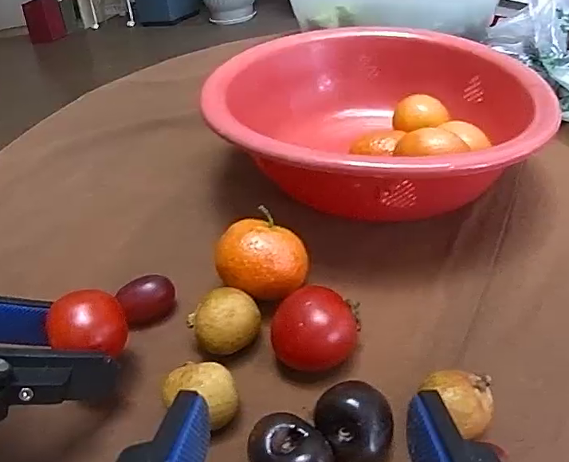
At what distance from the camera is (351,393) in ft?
0.48

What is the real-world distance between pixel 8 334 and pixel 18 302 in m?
0.01

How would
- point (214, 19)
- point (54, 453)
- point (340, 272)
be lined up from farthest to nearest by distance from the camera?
point (214, 19) > point (340, 272) > point (54, 453)

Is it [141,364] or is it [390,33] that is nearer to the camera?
[141,364]

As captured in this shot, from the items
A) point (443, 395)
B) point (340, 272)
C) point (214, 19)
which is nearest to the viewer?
point (443, 395)

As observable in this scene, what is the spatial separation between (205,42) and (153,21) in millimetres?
595

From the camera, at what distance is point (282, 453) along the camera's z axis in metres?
0.13

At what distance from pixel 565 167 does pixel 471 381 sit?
0.20 m

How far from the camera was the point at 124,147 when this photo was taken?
0.34m

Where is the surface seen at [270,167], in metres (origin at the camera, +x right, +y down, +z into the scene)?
(-0.007, -0.031, 0.236)

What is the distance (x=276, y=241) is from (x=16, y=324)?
11.2cm

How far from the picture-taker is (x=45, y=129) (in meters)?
0.40

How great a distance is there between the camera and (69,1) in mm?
2743

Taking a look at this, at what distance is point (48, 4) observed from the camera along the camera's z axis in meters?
2.62

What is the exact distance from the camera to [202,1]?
2.50 metres

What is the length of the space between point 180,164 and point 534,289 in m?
0.23

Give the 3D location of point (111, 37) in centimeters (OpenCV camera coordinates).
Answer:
(-97.3, -111.0, 249.7)

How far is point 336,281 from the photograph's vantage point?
22.0 cm

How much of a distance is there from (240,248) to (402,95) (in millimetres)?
196

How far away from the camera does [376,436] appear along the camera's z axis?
0.456 ft

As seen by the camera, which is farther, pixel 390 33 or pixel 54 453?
pixel 390 33

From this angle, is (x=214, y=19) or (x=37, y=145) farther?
(x=214, y=19)

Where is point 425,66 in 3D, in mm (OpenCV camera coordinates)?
(97, -117, 320)
